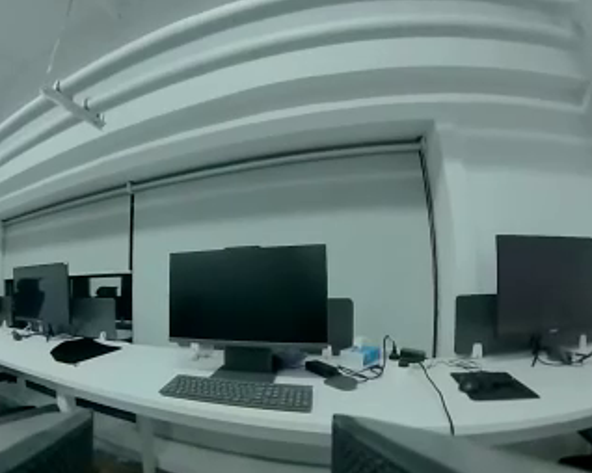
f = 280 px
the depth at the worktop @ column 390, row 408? 0.65m.
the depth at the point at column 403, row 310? 1.42m.
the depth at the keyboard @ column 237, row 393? 0.67m.
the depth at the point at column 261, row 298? 0.89m.
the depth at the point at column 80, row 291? 1.65m.
